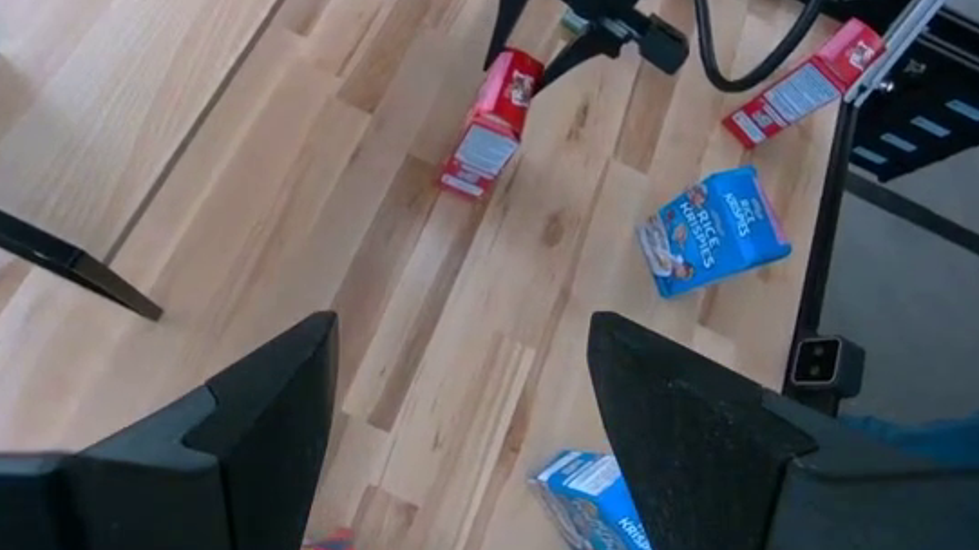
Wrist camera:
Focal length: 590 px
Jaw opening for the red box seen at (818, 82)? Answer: 1.6 inches
